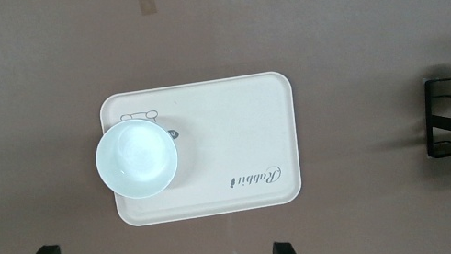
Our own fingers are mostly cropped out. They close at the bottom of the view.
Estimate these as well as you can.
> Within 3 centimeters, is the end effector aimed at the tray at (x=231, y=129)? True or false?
False
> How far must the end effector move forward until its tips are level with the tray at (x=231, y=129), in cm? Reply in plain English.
Depth-wise, along the approach, the tray at (x=231, y=129) lies in front of the fingers by 41.7 centimeters.
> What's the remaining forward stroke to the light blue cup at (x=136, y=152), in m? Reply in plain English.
The along-axis distance from the fingertips to the light blue cup at (x=136, y=152) works out to 0.396 meters.
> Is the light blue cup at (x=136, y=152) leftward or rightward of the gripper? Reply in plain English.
Relative to my fingers, the light blue cup at (x=136, y=152) is on my left.
